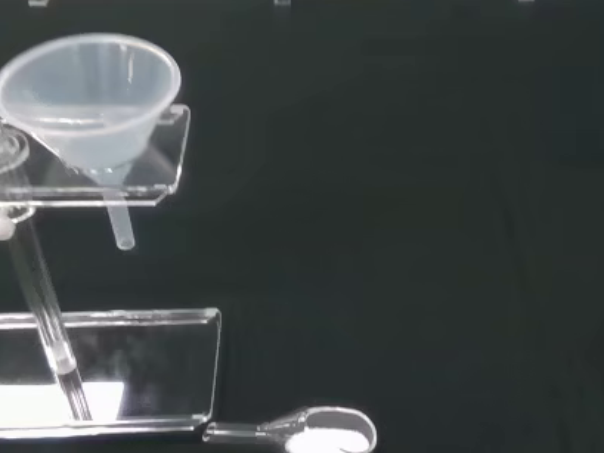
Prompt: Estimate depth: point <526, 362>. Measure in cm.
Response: 60.7 cm

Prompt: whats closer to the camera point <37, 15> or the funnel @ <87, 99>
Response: the funnel @ <87, 99>

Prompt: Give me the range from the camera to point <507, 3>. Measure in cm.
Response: 98.7 cm

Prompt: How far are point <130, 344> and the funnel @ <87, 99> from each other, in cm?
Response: 20.3 cm

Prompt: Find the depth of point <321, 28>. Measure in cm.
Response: 94.9 cm

